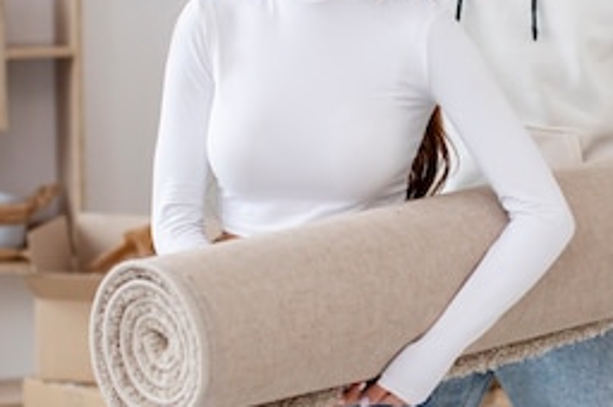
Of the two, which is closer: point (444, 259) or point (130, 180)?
point (444, 259)

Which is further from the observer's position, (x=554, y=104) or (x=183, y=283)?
(x=554, y=104)

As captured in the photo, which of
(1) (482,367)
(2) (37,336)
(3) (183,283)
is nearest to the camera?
(3) (183,283)

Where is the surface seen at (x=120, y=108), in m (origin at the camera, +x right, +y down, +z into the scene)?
(-0.41, -0.21, 4.31)

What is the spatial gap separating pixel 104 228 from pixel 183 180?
76.2 inches

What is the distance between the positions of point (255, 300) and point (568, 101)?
0.72 m

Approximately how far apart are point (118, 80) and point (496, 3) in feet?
6.73

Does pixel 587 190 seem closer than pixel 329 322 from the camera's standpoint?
No

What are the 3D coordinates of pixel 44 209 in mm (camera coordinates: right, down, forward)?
(-554, 12, 4114)

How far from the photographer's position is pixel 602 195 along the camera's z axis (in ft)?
7.13

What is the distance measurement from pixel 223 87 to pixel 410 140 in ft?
0.67

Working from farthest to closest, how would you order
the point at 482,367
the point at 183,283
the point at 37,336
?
the point at 37,336, the point at 482,367, the point at 183,283

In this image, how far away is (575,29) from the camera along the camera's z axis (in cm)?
231

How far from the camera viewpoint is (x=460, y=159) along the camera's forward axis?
7.54ft

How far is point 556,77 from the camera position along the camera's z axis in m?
2.34

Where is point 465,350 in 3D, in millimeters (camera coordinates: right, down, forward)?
(170, 157, 2049)

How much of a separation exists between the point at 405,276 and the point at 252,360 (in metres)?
0.21

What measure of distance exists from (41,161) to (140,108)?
0.26 metres

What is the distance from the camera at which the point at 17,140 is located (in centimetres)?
419

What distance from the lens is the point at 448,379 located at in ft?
7.26

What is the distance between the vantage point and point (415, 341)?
193 centimetres

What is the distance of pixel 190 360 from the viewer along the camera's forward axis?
1.74 meters

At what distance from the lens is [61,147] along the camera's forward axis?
420 cm
